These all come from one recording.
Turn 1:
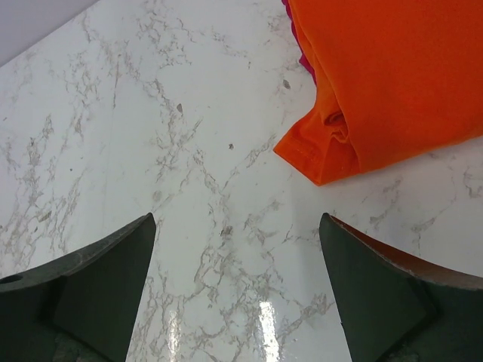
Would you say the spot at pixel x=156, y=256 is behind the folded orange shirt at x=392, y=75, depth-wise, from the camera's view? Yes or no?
Yes

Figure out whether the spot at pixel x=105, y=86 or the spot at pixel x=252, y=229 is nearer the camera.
The spot at pixel x=252, y=229

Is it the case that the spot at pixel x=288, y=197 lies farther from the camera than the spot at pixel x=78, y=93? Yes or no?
No

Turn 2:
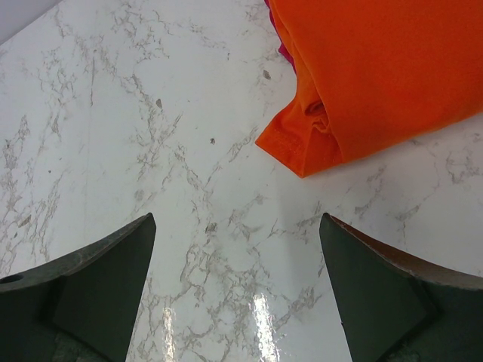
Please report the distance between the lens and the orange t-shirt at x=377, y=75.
0.172 metres

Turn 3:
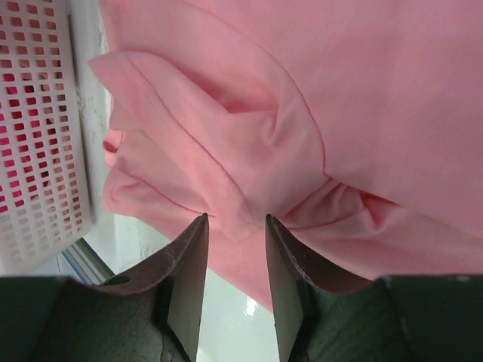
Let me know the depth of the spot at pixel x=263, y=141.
0.144 metres

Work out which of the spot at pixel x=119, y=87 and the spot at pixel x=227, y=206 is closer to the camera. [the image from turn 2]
The spot at pixel x=227, y=206

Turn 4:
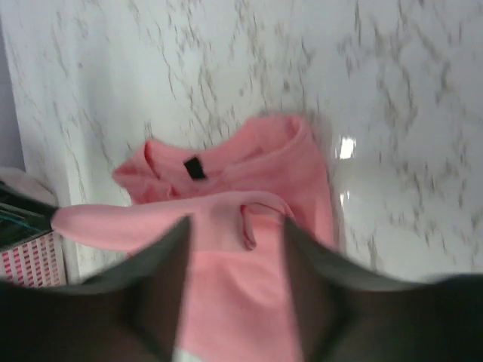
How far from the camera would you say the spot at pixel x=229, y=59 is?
0.216 metres

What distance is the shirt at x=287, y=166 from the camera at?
0.184 metres

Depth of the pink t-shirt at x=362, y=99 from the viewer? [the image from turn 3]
0.112 metres

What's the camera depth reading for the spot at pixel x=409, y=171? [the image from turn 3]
0.105 metres

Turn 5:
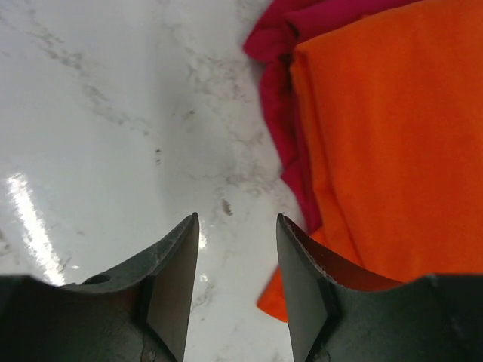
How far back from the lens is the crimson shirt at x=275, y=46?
0.161 metres

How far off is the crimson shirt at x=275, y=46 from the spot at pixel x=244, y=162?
0.072 metres

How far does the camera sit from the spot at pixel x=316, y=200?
0.187 metres

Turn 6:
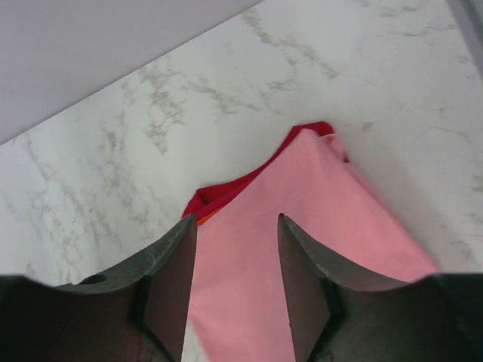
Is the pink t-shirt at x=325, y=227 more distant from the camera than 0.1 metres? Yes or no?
Yes

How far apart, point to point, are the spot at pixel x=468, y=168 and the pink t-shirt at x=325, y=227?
0.162 metres

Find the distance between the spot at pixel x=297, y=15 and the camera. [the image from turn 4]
0.177 metres

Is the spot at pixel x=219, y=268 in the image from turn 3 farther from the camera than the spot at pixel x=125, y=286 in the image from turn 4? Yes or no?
Yes

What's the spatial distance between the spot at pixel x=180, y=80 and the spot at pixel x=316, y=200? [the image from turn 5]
0.110 metres

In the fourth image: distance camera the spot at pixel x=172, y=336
0.098 metres

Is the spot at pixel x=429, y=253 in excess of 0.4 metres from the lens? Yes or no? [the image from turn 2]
No

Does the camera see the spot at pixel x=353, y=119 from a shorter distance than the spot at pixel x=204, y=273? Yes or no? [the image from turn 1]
Yes

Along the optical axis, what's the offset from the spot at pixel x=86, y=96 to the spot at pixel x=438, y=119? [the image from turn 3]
-0.198 metres

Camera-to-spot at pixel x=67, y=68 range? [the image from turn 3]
0.285 metres

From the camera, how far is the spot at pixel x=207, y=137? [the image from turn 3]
0.160 metres

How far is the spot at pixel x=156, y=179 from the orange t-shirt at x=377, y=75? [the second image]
0.220 metres

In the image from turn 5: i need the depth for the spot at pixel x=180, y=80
0.170 metres

